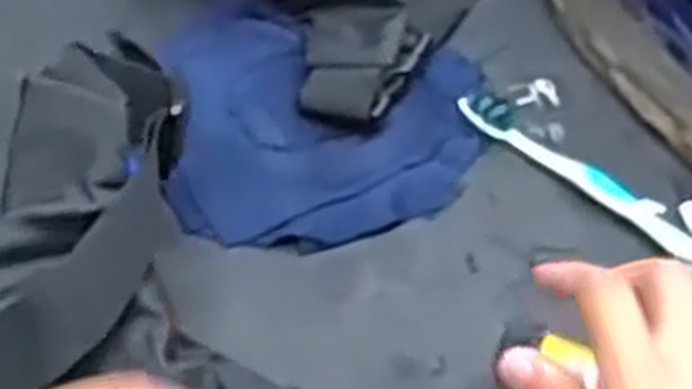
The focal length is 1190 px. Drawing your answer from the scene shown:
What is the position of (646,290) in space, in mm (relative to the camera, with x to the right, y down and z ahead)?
(111, 36, 470)

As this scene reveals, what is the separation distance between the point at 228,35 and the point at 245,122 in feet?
0.18

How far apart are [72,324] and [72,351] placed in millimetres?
11

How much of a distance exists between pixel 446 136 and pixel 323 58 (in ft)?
0.24

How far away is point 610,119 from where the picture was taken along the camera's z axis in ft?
2.09

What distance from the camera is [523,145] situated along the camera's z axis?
0.61 metres

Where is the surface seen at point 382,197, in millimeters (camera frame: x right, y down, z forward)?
(17, 1, 584)

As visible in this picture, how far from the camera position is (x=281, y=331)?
0.55 meters

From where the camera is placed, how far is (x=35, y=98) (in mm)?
475

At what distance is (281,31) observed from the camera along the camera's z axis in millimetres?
634

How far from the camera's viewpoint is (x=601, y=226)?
584 mm

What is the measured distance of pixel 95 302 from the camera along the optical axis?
0.46 m

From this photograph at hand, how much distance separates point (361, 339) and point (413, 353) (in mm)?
24

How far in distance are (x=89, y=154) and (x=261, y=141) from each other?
14.6 centimetres

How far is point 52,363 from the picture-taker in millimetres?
442

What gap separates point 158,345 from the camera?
470 millimetres

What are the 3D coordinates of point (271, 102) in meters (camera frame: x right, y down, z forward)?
(-0.039, -0.047, 0.612)

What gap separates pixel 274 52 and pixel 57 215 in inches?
7.38
